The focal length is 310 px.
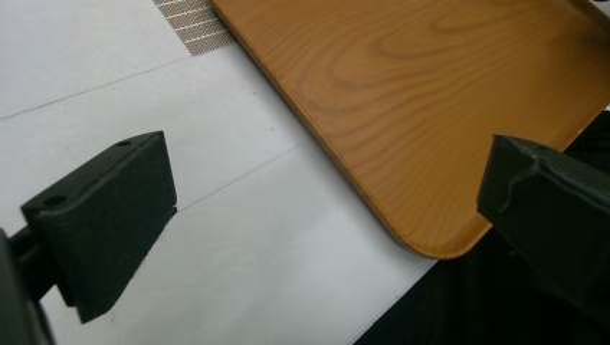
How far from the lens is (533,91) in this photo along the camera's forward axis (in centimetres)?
27.3

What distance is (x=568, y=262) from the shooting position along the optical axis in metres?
0.06

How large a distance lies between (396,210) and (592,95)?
252 mm

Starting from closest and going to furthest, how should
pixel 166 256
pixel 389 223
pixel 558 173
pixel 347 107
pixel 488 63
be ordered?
pixel 558 173, pixel 166 256, pixel 389 223, pixel 347 107, pixel 488 63

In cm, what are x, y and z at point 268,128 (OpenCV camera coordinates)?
(-2.4, -2.8, 20.0)

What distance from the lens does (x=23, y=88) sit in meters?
0.17

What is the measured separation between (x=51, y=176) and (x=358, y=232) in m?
0.17

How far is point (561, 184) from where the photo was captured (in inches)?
2.55

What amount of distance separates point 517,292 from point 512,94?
0.17 metres

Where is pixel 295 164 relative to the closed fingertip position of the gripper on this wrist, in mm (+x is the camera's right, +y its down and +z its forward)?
(-11, 0, 86)

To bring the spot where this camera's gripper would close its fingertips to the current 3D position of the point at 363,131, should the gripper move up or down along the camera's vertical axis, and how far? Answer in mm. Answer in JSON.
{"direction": "up", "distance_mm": 23}

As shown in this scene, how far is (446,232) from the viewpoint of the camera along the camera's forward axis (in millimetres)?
194

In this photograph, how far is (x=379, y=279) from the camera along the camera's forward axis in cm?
17.5

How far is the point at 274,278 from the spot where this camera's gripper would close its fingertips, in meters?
0.08

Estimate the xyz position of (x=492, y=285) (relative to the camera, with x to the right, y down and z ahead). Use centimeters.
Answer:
(11.2, 6.8, 18.6)

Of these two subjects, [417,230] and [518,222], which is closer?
[518,222]

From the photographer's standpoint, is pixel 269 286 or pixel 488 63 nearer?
pixel 269 286

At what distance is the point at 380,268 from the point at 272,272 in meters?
0.06

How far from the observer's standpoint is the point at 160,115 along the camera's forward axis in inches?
7.30

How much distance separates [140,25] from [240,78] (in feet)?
0.25

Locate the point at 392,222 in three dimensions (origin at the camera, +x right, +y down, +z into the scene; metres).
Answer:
(0.051, 0.029, 0.182)

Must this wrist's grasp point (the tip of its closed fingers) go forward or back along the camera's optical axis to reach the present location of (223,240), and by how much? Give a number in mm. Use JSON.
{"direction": "forward", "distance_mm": 56}

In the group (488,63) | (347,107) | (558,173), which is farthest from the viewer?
(488,63)

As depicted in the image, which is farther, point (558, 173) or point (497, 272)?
point (497, 272)

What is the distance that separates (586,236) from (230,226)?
144 mm

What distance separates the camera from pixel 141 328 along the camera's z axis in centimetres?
13.9

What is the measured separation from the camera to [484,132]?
9.38 inches
